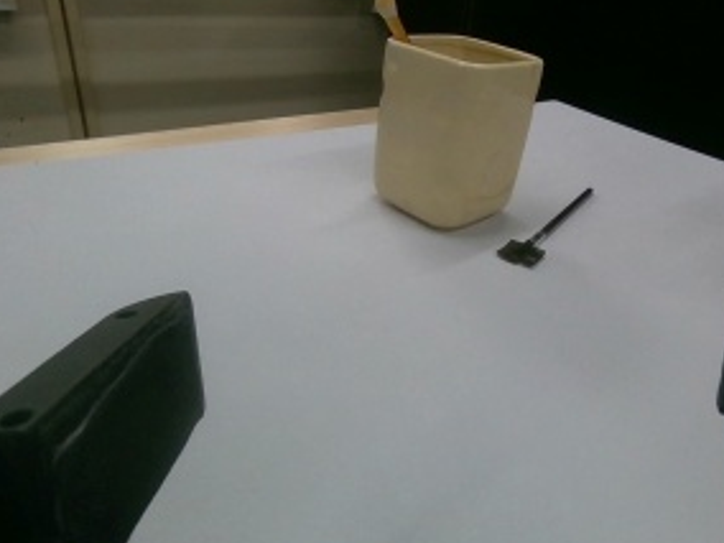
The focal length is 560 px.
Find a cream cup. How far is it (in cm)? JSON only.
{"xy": [452, 128], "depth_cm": 33.3}
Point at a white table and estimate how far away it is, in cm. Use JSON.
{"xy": [286, 302], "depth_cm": 28.6}
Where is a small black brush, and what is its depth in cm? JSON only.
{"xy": [546, 230], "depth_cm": 39.3}
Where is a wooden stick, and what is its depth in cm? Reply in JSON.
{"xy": [391, 14], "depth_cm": 34.5}
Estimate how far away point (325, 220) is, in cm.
36.7
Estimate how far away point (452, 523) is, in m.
0.190
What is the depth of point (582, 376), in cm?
26.6
